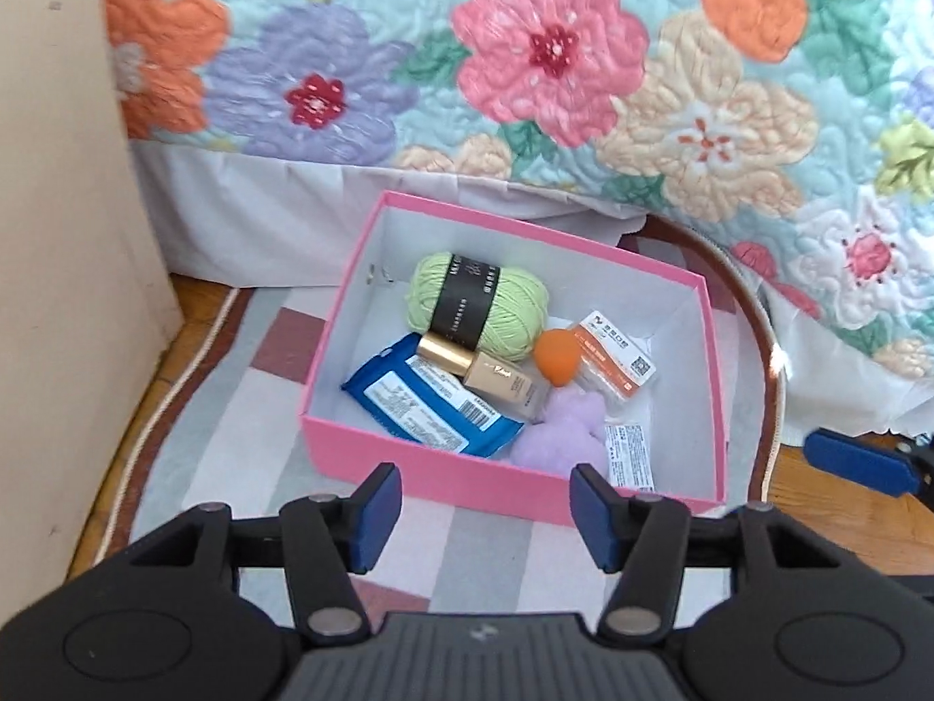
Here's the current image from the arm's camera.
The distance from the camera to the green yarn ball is 40.0 centimeters.
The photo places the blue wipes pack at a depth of 39.8 centimeters.
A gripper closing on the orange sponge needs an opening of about 4.2 centimeters.
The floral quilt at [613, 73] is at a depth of 31.4 centimeters.
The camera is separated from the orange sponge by 41.9 centimeters.
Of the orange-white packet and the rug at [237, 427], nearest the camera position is the rug.
